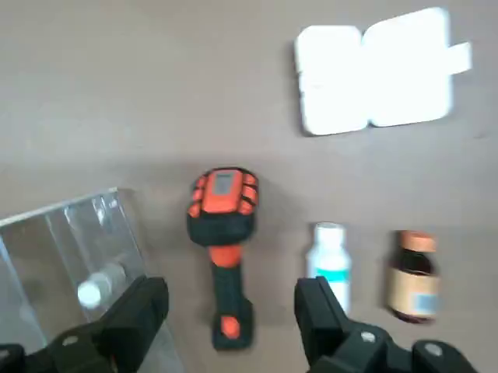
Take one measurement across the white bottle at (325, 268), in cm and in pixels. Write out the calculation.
Actual span ~ 4.9 cm
Opposite edges: (306, 268), (351, 268)
Span in pixels = 351 - 306 = 45 px
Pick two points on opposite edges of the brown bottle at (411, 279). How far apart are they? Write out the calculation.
Actual span ~ 10.1 cm
Opposite edges: (408, 321), (416, 232)
Span in pixels = sqrt((416 - 408)**2 + (321 - 232)**2) = 89 px
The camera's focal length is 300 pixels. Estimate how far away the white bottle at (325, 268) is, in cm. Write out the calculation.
Depth = focal length * actual span / span in pixels = 300 * 4.9 / 45 = 32.7 cm
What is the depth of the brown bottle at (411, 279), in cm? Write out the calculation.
Depth = focal length * actual span / span in pixels = 300 * 10.1 / 89 = 34.0 cm
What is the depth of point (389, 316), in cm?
37.7
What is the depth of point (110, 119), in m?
0.359
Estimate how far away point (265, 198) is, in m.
0.363
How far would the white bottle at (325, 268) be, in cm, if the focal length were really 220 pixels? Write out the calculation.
Depth = focal length * actual span / span in pixels = 220 * 4.9 / 45 = 24.0 cm
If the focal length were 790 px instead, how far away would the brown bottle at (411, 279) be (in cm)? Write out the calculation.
Depth = focal length * actual span / span in pixels = 790 * 10.1 / 89 = 89.7 cm
